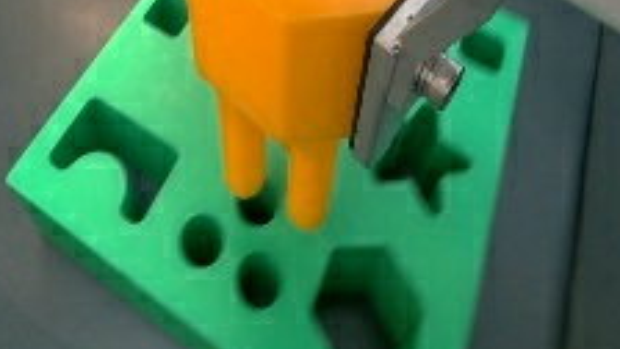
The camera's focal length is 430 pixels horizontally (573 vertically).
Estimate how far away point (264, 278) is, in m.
0.222
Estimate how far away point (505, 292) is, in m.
0.258
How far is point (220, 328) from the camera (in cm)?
19.5
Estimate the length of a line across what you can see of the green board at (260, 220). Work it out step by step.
Actual span ~ 24.2 cm
Edges: (12, 174), (483, 262)
Span in pixels = sqrt((483 - 12)**2 + (262 - 174)**2) = 479 px
